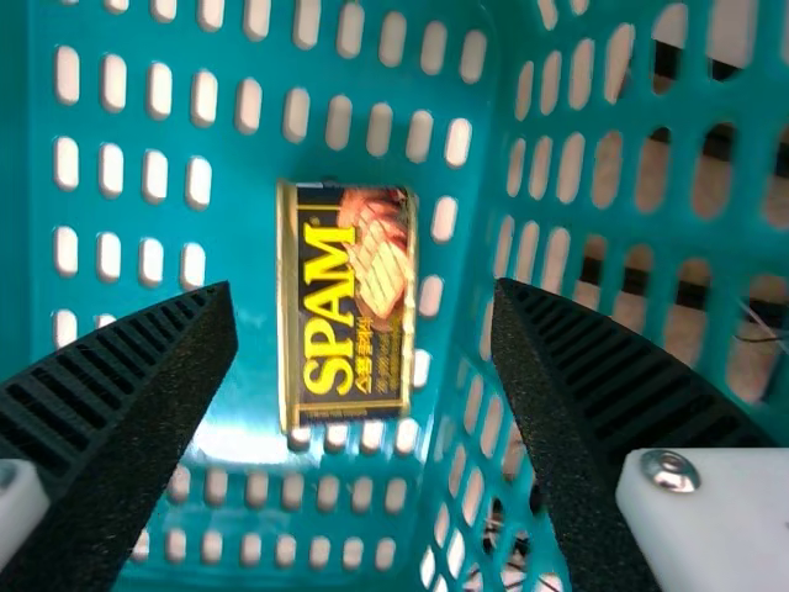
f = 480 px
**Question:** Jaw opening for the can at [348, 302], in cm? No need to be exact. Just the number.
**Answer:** 5

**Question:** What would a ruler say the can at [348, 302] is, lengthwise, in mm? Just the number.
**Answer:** 83

